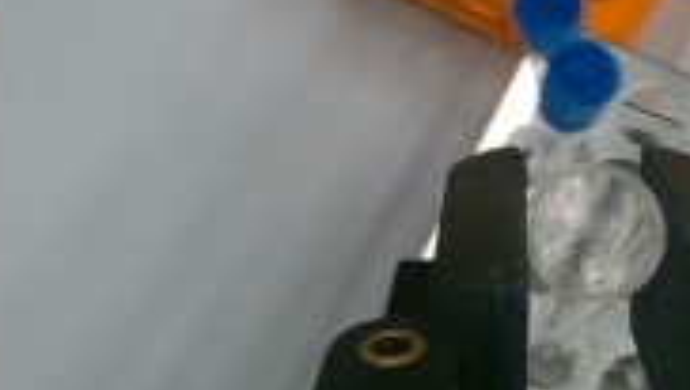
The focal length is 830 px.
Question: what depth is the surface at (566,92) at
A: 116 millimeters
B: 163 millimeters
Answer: B

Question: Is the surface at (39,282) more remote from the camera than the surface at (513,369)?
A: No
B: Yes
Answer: B

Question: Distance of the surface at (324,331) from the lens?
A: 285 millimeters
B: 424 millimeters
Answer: A

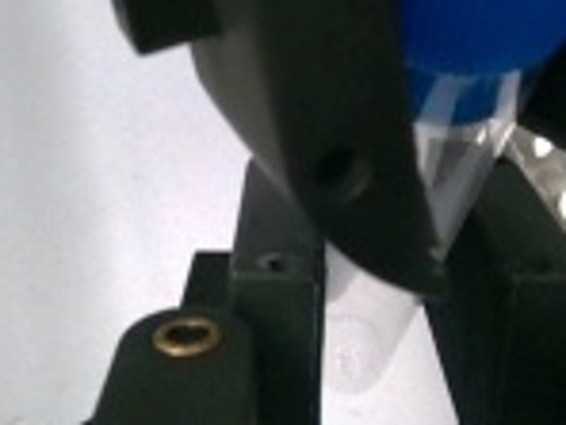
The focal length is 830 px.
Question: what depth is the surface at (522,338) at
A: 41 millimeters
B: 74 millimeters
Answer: B

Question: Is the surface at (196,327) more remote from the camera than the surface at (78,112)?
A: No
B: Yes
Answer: A

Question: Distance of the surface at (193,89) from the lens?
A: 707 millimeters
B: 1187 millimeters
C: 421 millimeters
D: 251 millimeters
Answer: D

